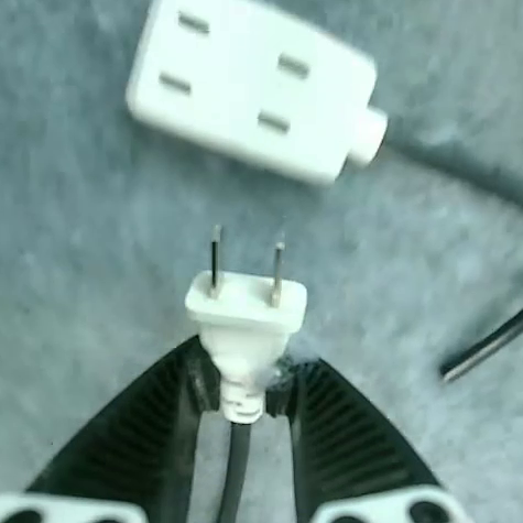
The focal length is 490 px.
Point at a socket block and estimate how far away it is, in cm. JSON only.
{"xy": [254, 88], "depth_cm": 10.4}
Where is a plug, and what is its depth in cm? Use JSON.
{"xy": [244, 309], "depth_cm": 9.7}
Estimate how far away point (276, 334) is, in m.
0.101
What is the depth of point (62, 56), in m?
0.119
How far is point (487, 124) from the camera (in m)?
0.125
